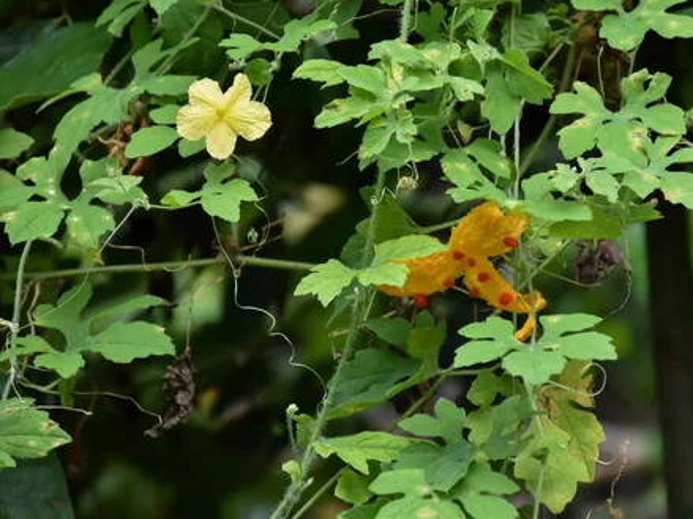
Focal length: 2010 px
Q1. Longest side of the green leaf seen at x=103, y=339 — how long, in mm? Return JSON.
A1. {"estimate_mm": 65}

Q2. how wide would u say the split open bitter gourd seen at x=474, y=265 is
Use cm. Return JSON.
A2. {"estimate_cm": 5.7}

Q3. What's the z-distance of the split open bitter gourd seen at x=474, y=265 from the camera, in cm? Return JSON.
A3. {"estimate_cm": 84.1}

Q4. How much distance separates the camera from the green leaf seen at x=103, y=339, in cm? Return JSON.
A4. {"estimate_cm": 86.4}

